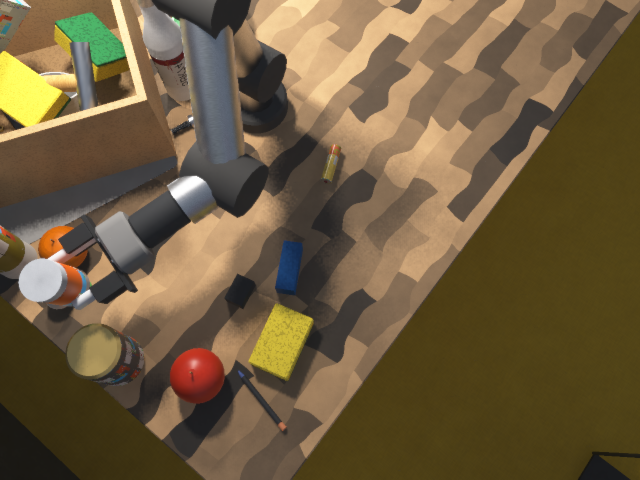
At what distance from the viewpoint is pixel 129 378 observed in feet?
2.729

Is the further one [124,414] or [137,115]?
[124,414]

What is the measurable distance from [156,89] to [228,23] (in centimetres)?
34.7

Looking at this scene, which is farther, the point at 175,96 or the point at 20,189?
the point at 175,96

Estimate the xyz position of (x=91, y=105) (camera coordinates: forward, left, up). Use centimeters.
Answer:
(83.6, 33.2, 19.5)

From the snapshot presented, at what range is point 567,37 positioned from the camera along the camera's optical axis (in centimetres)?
104.1

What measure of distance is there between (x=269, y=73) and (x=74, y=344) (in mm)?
472

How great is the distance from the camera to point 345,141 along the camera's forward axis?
979mm

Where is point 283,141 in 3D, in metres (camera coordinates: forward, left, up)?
(0.980, 0.062, 0.168)

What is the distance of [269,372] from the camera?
831 millimetres

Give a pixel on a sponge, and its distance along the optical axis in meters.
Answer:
(281, 342), 0.837 meters

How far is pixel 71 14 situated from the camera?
0.996 meters

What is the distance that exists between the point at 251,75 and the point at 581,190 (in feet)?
4.351

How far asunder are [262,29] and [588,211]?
1218mm

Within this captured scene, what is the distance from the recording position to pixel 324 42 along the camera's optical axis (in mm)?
1045

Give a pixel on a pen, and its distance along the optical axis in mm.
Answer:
[262,401], 834 mm

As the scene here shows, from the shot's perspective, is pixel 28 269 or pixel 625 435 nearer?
pixel 28 269

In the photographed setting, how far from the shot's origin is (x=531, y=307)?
1683 millimetres

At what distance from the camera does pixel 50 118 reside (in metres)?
0.857
